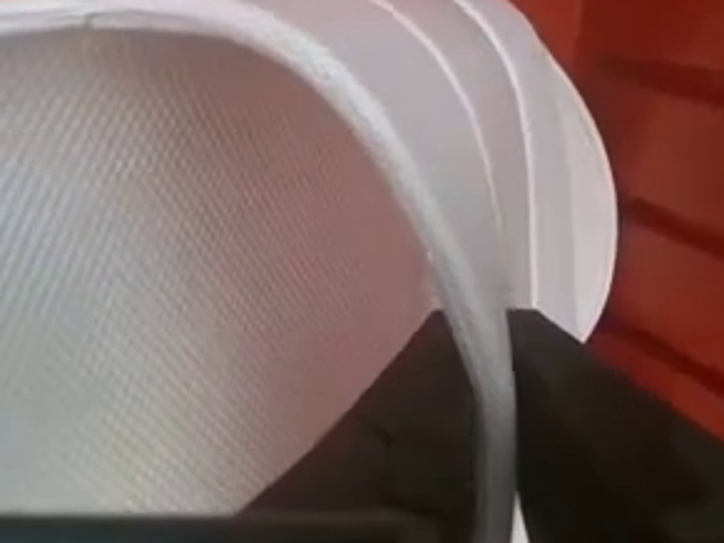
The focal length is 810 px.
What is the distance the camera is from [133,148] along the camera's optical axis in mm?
129

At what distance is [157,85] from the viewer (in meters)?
0.125

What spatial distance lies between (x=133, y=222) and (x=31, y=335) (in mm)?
24

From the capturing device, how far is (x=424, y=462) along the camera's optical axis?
67 mm

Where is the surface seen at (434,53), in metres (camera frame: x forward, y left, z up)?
(0.117, -0.011, 0.032)

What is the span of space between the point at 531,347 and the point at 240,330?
69mm

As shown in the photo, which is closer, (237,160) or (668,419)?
(668,419)

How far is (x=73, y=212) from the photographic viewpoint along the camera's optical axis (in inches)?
5.06

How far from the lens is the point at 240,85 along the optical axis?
12.8cm

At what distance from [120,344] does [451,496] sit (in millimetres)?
88

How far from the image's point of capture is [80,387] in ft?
0.451

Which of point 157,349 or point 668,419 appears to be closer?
point 668,419

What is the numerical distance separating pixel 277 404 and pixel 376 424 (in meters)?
0.080

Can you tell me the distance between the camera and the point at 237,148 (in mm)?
134

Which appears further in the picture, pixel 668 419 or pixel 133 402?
pixel 133 402

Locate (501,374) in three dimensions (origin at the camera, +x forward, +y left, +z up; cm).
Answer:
(8.6, -1.5, -1.1)

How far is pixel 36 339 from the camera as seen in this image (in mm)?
132

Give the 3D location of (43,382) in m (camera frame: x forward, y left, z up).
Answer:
(0.135, 0.052, -0.018)

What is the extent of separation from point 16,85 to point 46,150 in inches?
0.42

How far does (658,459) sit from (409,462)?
0.067ft

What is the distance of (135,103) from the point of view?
4.94 inches
